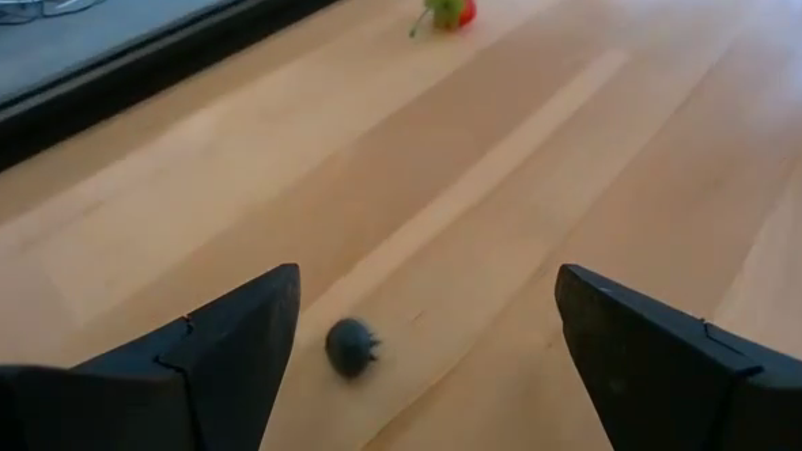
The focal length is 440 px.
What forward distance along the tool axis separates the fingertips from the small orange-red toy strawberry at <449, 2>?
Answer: 15.4 cm ahead.
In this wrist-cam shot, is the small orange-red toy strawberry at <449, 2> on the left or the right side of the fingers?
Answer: My answer: right.
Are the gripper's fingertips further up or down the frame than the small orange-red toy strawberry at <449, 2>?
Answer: In the frame, the gripper's fingertips appear further down.
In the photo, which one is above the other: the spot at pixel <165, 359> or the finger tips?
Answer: In the photo, the finger tips are above the spot at pixel <165, 359>.
